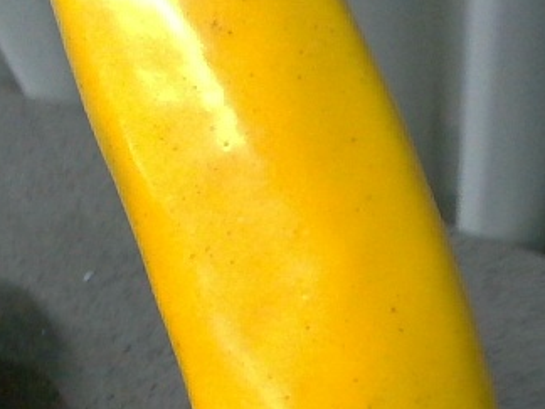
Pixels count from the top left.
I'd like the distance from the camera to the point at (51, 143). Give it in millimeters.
490mm

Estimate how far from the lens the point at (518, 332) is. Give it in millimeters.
310mm

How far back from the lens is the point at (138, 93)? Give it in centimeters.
8.1cm

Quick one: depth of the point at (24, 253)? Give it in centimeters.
41.2cm

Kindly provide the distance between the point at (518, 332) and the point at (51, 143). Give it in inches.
13.6in

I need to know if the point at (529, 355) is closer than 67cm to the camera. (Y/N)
Y

